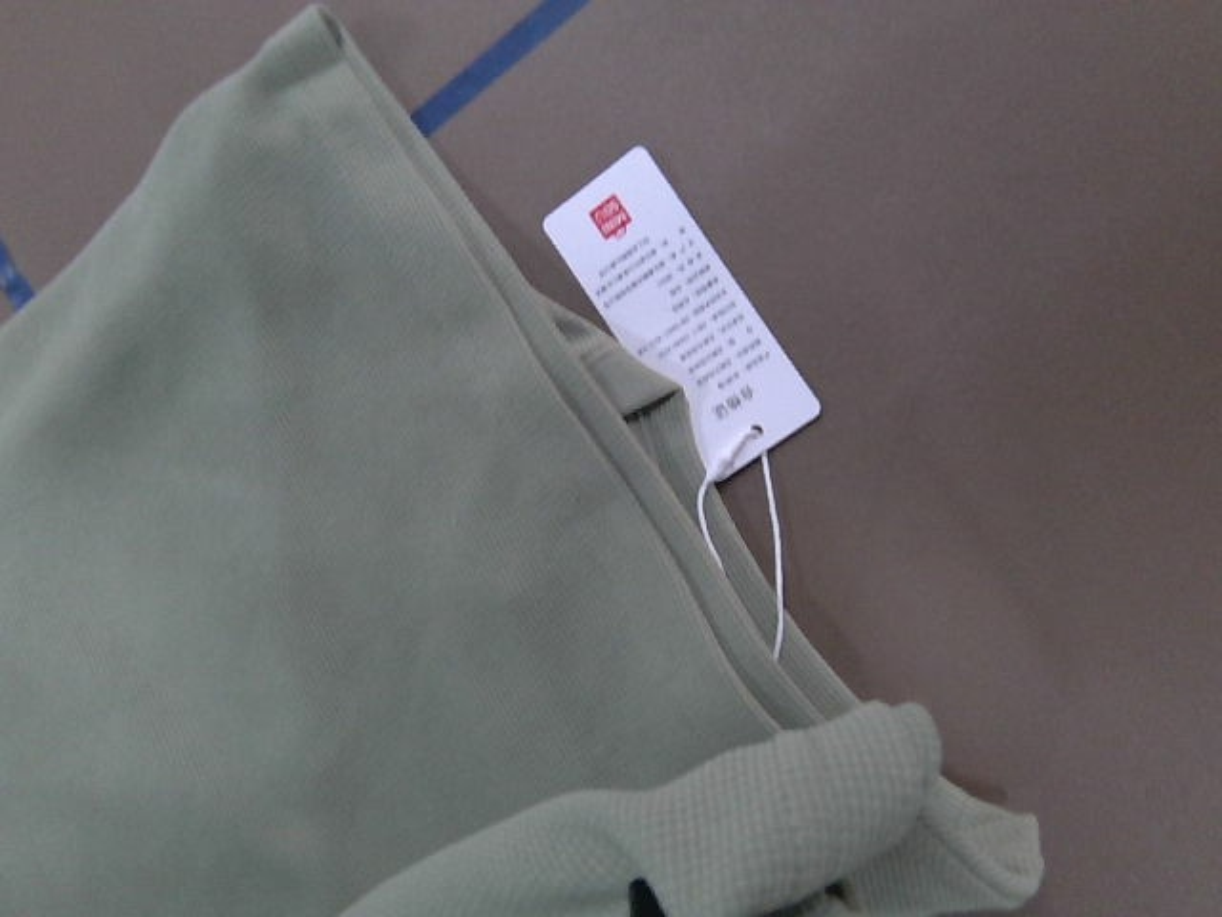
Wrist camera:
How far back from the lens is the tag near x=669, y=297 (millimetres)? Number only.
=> 275
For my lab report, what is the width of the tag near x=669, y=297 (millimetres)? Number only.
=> 39
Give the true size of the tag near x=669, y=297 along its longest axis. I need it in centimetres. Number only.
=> 10.0
